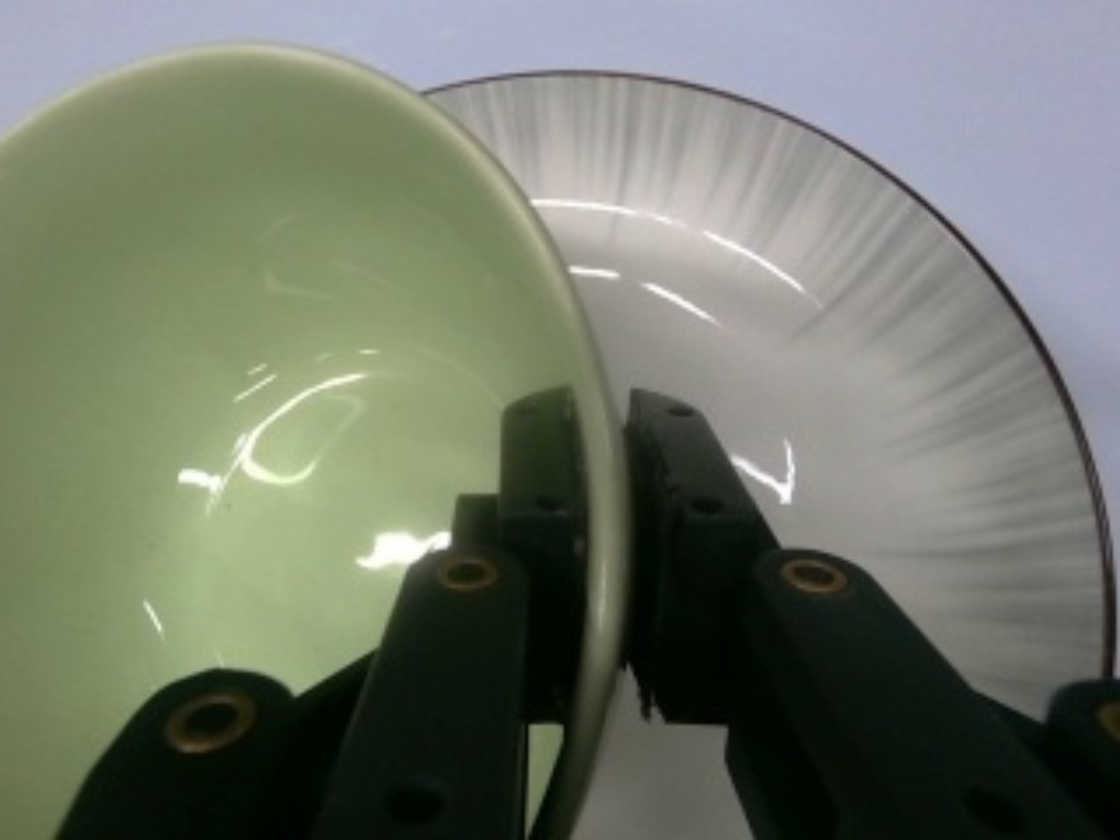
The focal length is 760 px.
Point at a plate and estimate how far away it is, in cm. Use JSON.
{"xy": [796, 306], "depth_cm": 15.1}
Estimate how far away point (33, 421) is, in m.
0.160
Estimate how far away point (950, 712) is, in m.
0.054
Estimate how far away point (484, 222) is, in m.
0.103
